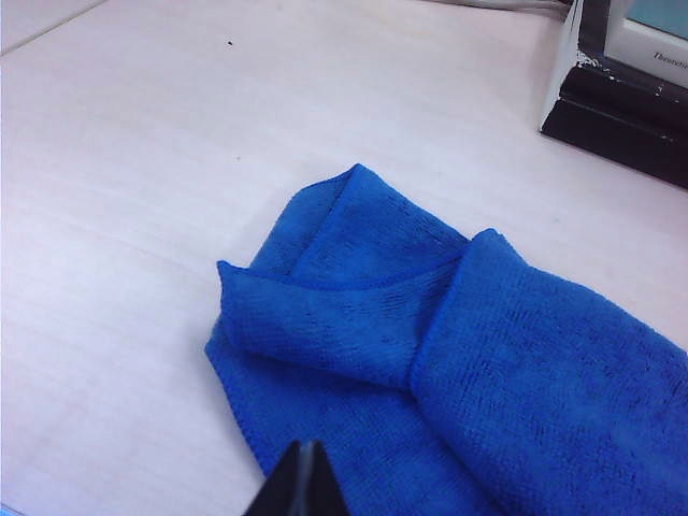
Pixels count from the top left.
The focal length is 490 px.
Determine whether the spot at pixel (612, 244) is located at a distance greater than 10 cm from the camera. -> yes
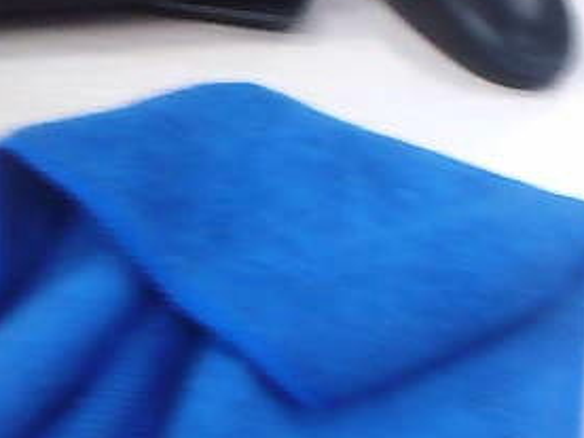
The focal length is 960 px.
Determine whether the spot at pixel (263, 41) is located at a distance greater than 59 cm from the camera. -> no
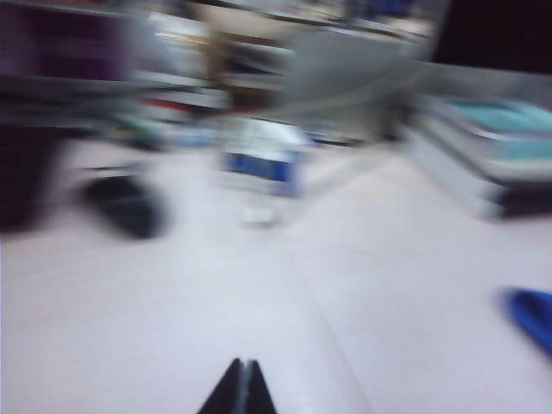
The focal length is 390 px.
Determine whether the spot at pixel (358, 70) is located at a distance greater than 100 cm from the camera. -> no
